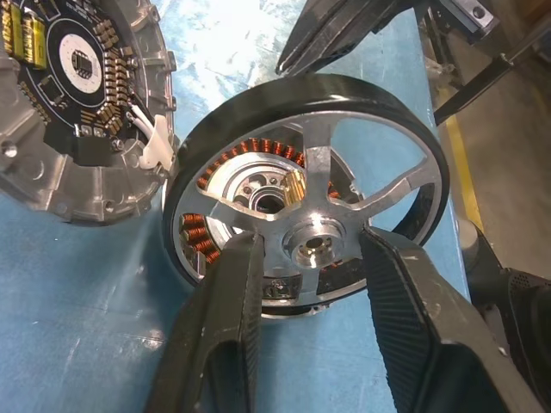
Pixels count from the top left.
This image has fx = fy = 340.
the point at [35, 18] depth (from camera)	8.7 centimetres
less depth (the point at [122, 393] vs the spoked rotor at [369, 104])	the spoked rotor at [369, 104]
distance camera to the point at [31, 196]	8.0 centimetres
